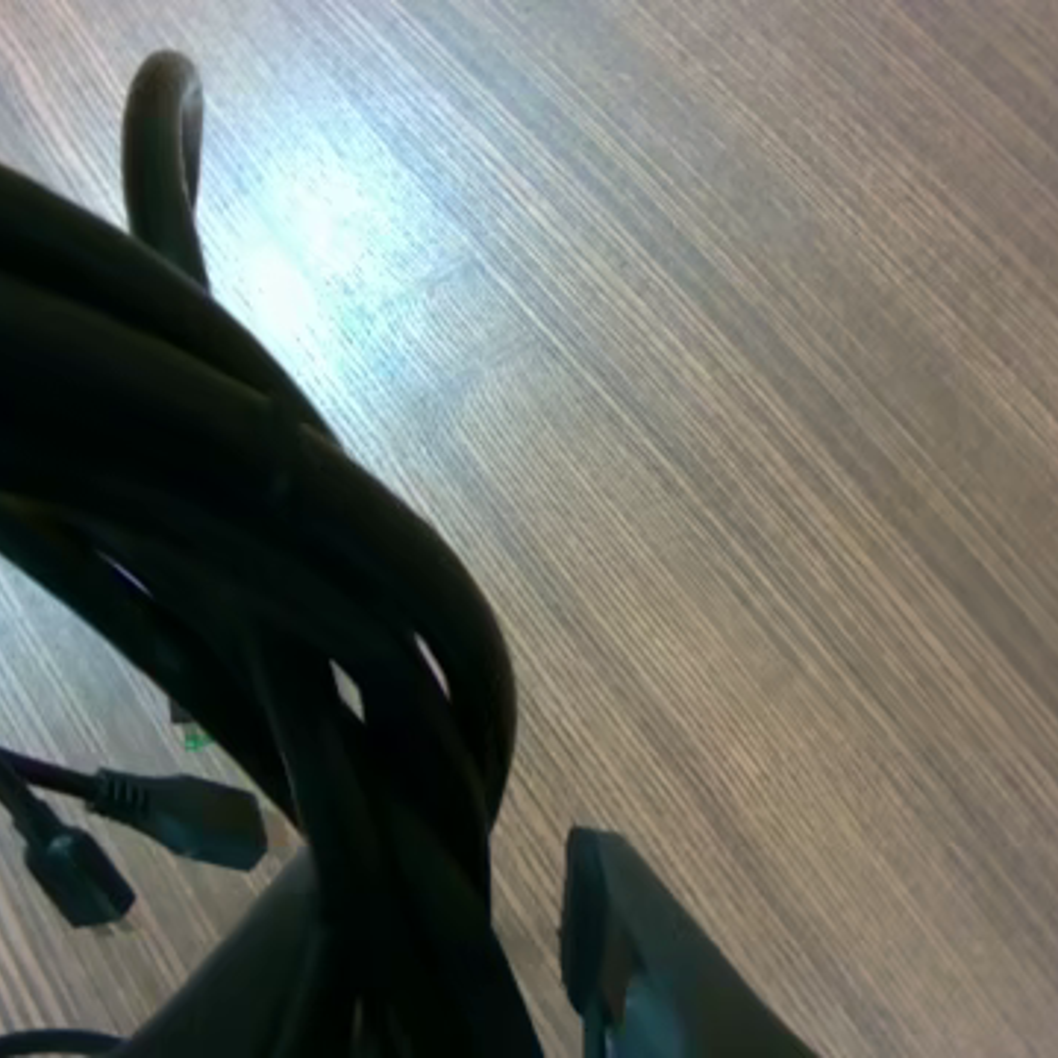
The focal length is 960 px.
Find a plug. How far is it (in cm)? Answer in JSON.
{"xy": [195, 812], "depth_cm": 24.7}
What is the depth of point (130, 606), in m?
0.081
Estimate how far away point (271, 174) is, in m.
0.332
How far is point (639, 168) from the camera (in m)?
0.329
